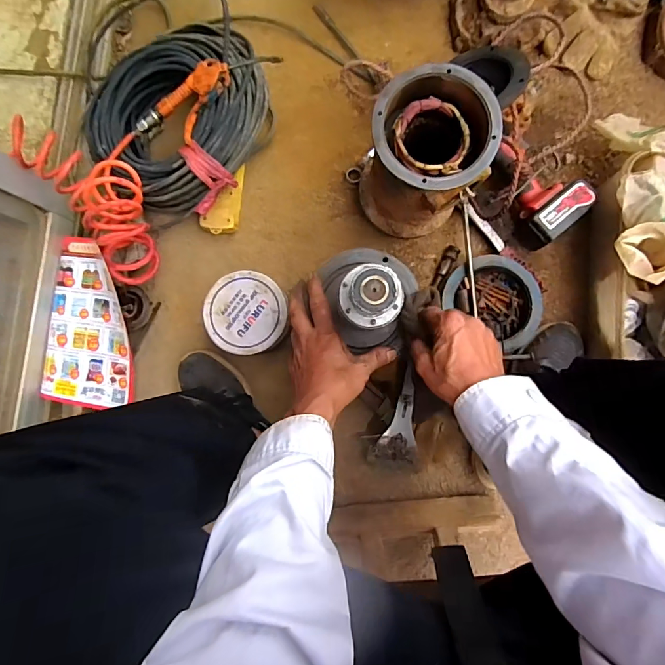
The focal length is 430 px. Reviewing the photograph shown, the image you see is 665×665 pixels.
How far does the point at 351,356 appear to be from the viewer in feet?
1.553

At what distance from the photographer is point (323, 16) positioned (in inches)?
27.52

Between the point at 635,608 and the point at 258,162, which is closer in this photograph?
the point at 635,608

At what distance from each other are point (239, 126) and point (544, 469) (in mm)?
572

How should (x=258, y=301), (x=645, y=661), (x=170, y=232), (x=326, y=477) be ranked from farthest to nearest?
(x=170, y=232) > (x=258, y=301) > (x=326, y=477) > (x=645, y=661)

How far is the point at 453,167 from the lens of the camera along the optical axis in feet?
1.625

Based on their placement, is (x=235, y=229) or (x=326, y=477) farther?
(x=235, y=229)

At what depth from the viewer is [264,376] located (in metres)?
0.700

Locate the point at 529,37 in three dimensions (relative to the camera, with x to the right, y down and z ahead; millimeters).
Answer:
(307, -460, 670)

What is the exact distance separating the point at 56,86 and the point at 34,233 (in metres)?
0.293

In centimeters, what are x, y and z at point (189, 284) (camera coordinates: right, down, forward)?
(-22.9, -7.7, 69.0)

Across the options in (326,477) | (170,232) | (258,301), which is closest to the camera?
(326,477)

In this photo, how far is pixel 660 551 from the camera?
26.3 centimetres

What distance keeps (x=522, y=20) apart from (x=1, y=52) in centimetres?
86.8

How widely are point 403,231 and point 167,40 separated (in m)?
0.454

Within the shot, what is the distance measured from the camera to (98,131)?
2.103 feet

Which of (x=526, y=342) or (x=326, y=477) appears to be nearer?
(x=326, y=477)

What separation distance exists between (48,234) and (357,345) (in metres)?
0.531

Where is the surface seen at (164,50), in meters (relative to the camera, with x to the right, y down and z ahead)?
(-0.247, -0.415, 0.631)

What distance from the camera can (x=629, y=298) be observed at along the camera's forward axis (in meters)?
0.625

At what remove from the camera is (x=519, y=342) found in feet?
2.128

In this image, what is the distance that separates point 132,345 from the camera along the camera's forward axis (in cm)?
68.2

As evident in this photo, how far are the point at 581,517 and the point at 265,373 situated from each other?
49.2 centimetres
